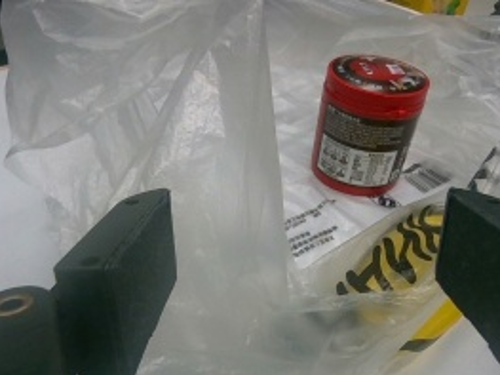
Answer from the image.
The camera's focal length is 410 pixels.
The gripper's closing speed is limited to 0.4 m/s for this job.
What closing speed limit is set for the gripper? The gripper's closing speed is limited to 0.4 m/s.
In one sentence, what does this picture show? A gripper's two dark fingers are open in front of a red container and a yellow-and-black item surrounded by clear plastic.
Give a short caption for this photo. Red container amid crumpled plastic
Verify: width of the red jar located at (369, 122) > 4.7 centimetres? yes
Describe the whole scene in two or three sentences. A red plastic container with a dark printed label stands among crumpled translucent plastic. A yellow item with black markings lies in front of it, partly covered by the plastic. Two dark gripper fingers reach in from the left and right edges.
